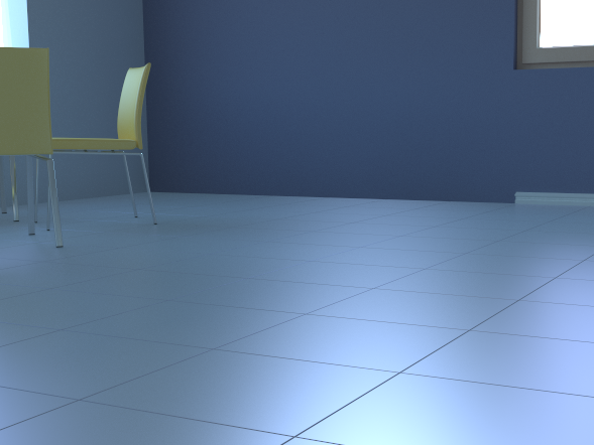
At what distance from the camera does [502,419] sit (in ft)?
4.13

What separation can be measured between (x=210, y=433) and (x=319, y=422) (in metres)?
0.16

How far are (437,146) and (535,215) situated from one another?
3.30 feet

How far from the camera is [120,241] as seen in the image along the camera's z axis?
11.2ft

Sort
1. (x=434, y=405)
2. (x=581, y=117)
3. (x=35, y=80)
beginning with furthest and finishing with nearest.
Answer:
(x=581, y=117) → (x=35, y=80) → (x=434, y=405)

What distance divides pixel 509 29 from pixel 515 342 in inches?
130

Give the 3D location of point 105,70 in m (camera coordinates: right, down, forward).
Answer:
(-1.18, -0.94, 5.63)

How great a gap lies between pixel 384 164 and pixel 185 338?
3460 millimetres

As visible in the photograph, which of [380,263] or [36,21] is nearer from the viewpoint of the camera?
[380,263]

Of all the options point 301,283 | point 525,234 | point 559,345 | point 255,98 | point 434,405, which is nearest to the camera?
point 434,405

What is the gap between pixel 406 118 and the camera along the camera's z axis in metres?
5.04

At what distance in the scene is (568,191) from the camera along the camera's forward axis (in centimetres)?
462

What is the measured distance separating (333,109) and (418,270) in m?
2.80

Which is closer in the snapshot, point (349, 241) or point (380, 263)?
point (380, 263)

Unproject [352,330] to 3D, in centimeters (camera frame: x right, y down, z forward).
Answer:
(11, 22, 184)

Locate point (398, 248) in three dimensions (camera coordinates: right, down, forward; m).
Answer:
(0.35, 0.09, 3.08)

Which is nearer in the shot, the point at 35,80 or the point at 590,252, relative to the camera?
the point at 590,252

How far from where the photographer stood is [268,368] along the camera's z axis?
61.5 inches

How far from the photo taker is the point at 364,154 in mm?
5197

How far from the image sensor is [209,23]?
18.6ft

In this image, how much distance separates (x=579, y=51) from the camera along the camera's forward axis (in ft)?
15.0

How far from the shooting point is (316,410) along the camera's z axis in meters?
1.33

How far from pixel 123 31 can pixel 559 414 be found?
195 inches
